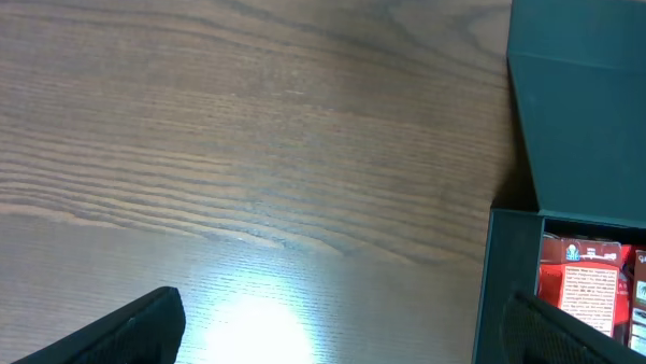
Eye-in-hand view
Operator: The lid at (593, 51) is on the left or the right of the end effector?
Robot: Right
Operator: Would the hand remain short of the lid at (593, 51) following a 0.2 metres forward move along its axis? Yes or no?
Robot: Yes
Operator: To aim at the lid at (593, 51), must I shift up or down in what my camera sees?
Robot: Up
